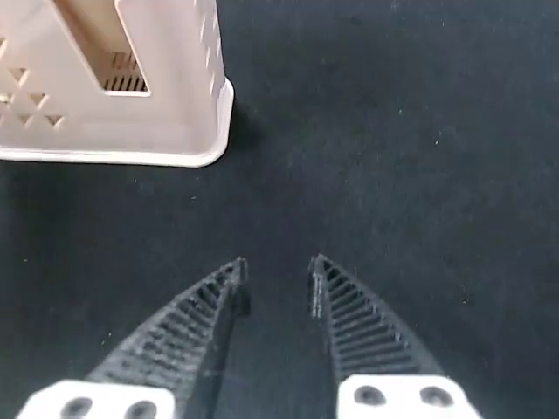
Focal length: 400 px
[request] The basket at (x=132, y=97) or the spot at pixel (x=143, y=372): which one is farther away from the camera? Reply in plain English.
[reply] I think the basket at (x=132, y=97).
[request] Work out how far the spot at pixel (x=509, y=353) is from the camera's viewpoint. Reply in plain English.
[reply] Around 17.8 centimeters.
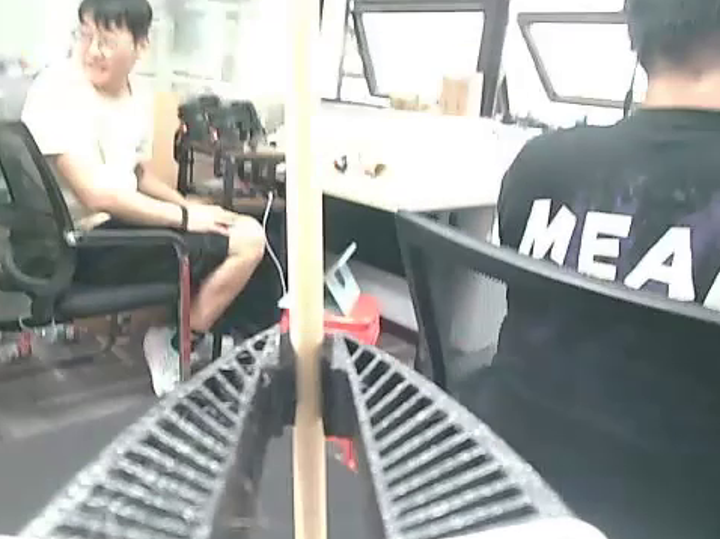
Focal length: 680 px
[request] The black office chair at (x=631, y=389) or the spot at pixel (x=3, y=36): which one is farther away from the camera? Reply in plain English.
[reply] I think the spot at pixel (x=3, y=36).
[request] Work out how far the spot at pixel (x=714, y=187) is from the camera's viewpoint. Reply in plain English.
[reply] Around 65.7 centimeters.
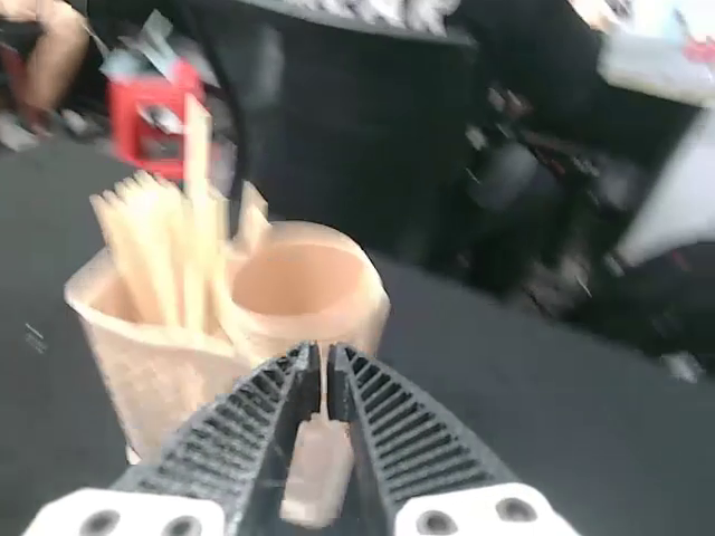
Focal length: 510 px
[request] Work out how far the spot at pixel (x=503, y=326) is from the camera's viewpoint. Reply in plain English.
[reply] Around 45.7 centimeters.
